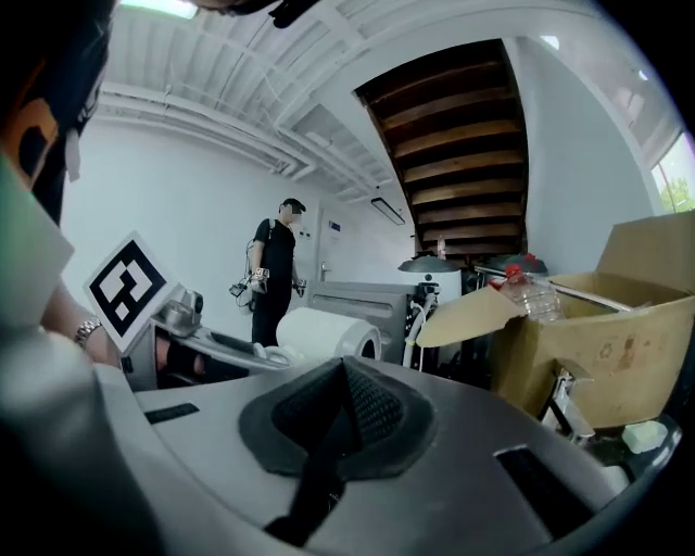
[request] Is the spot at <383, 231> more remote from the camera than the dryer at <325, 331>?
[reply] yes
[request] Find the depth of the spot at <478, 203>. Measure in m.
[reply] Approximately 1.417 m.
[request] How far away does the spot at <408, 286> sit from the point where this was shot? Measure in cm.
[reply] The depth is 49.2 cm.
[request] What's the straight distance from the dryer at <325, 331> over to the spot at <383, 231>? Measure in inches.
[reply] Estimated: 149.8 in.
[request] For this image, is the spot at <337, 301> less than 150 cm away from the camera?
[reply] yes
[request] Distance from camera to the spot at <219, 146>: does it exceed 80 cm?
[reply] yes
